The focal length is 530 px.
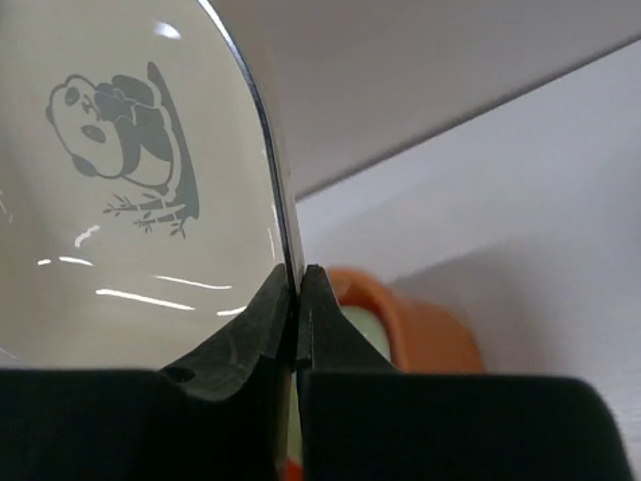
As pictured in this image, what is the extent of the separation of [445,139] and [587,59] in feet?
0.531

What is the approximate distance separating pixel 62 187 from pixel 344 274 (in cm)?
27.7

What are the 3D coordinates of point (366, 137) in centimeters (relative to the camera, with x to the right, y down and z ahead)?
(5.1, -11.5, 58.3)

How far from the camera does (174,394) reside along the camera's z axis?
40mm

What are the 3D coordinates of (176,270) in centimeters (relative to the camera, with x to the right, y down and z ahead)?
(-5.3, 1.1, 19.7)

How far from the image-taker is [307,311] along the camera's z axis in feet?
0.346

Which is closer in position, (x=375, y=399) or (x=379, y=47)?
(x=375, y=399)

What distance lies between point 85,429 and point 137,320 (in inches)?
7.09

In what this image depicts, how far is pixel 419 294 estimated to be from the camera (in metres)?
0.578

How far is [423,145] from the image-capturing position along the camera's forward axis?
605 millimetres

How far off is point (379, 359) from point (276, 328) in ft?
0.076

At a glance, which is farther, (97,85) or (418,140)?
(418,140)

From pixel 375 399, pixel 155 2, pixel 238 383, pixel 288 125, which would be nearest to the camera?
pixel 375 399

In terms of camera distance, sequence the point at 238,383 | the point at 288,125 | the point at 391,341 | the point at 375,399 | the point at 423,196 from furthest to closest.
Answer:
1. the point at 423,196
2. the point at 288,125
3. the point at 391,341
4. the point at 238,383
5. the point at 375,399

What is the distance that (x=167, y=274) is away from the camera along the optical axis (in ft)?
0.653

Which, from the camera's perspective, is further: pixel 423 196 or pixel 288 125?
pixel 423 196

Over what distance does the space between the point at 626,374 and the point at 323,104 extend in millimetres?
355

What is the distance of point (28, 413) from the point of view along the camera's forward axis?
0.033 meters

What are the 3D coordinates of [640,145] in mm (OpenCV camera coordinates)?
(280, -83, 453)

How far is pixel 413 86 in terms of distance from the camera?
49.8 cm

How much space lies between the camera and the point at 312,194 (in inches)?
27.94

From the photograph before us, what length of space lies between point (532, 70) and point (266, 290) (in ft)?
1.531

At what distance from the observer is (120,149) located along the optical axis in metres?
0.179
